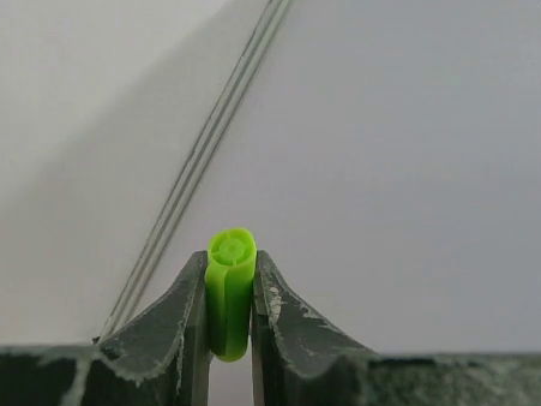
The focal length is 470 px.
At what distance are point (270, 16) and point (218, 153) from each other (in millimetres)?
277

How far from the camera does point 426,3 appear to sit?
81.3 cm

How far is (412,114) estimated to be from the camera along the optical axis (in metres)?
0.81

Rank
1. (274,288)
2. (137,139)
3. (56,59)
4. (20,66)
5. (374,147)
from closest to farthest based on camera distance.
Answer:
(274,288)
(20,66)
(56,59)
(137,139)
(374,147)

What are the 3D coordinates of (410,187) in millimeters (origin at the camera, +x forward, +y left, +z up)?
(796, -232, 25)

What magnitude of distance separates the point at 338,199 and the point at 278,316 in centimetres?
75.1

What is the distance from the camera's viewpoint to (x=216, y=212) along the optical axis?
91.3 centimetres

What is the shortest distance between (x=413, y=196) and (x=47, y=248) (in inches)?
23.39

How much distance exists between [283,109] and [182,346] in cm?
82.7

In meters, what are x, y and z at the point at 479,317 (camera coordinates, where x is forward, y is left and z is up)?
(0.748, -0.323, -0.178)

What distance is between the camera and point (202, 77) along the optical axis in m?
0.82

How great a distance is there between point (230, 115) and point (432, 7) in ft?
1.31

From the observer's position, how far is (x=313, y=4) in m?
0.88

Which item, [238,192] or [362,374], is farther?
[238,192]

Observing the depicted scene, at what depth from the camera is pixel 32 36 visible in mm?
511

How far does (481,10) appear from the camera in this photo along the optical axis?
30.85 inches

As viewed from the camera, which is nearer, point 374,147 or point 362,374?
point 362,374

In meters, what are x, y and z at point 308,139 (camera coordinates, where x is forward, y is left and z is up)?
(0.861, -0.069, 0.115)

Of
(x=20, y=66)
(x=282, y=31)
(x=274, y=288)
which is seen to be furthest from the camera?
(x=282, y=31)

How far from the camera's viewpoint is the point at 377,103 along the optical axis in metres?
0.82

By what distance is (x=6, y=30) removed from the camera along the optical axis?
48.2 cm

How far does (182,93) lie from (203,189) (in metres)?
0.21

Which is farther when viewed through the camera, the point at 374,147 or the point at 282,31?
the point at 282,31
